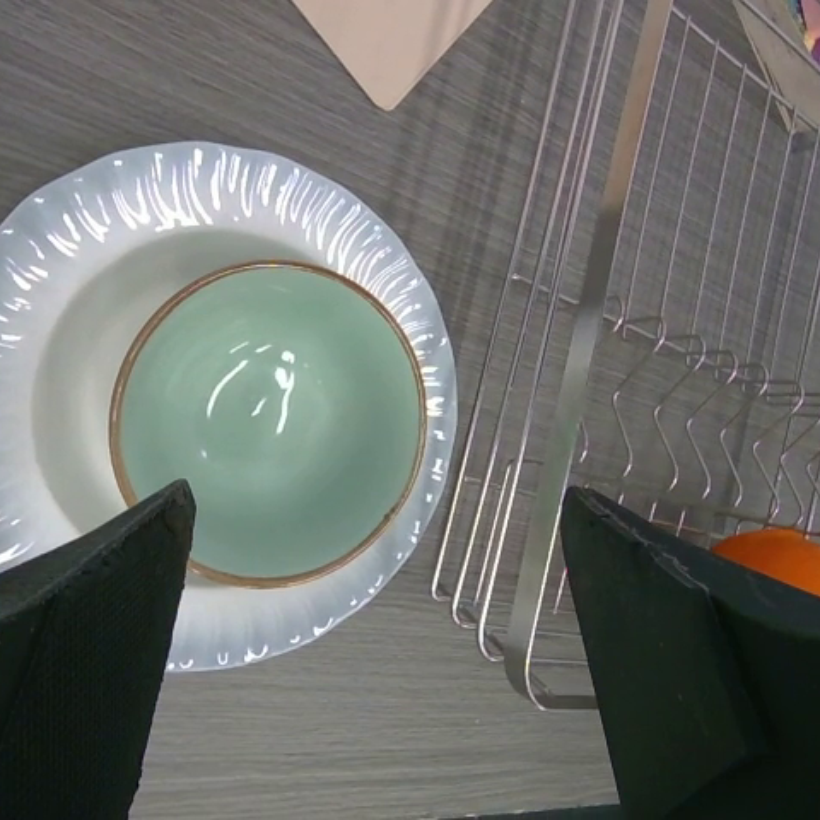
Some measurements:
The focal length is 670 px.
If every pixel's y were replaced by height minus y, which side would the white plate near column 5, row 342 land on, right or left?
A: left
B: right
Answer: A: left
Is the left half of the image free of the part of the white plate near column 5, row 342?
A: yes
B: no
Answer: B: no
